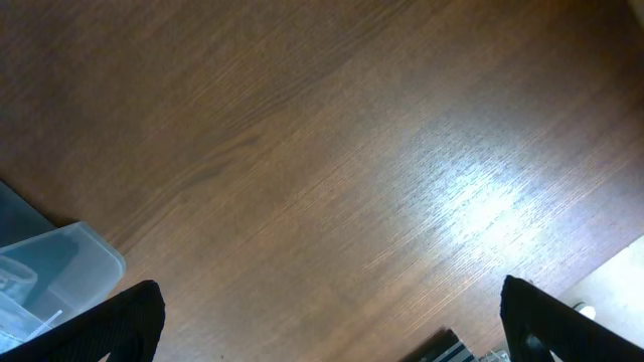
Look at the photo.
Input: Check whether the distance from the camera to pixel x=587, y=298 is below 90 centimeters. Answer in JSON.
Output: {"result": true}
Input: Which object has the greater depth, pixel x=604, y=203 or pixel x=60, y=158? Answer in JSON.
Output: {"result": "pixel x=604, y=203"}
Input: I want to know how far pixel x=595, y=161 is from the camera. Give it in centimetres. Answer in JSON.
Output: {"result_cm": 36.2}
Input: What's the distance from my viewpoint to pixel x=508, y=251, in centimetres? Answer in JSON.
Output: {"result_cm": 37.5}
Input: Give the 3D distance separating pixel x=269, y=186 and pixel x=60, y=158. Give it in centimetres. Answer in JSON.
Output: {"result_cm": 20.5}
